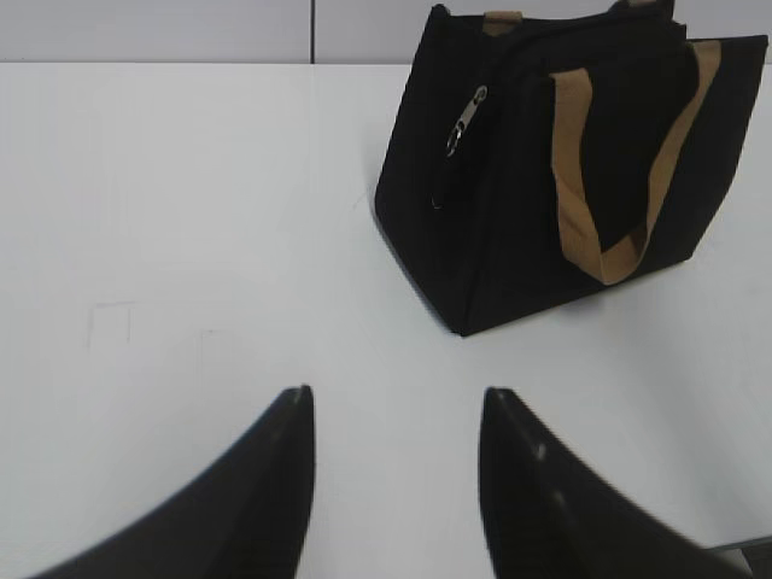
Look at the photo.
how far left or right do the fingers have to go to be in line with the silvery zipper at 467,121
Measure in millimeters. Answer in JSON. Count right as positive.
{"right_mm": 42}
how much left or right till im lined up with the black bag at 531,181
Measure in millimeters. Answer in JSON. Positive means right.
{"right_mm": 78}
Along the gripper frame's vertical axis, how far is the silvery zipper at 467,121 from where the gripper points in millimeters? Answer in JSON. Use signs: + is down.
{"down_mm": -34}
